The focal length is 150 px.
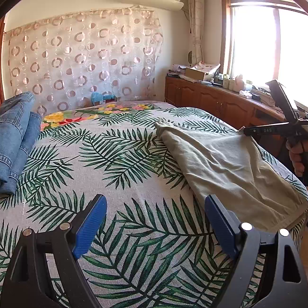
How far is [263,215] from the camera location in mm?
132

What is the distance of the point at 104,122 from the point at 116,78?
175.1 cm

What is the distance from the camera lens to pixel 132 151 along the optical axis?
25.4cm

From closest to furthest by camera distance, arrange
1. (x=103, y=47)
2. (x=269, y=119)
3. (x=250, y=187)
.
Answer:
(x=250, y=187), (x=269, y=119), (x=103, y=47)

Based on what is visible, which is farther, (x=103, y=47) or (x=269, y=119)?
(x=103, y=47)

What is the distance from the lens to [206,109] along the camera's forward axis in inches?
61.38

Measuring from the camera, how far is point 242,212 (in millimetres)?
142

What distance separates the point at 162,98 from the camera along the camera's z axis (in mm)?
2215

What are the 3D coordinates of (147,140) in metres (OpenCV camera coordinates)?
(-0.013, -0.026, 0.288)

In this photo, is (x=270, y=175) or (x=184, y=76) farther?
(x=184, y=76)

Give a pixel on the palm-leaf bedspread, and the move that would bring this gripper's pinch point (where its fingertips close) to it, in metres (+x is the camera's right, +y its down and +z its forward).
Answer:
[121,161], offset (-0.053, -0.028, 0.102)

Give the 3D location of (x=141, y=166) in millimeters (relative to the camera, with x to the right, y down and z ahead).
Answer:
(-19, 19, 224)

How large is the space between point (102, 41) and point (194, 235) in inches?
83.19

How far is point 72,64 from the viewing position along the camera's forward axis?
139.3 cm

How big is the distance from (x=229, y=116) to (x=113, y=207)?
148.4cm

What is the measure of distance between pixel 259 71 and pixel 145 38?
154.6 cm

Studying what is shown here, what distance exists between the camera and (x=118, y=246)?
0.398ft

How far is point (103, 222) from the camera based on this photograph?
0.14 metres
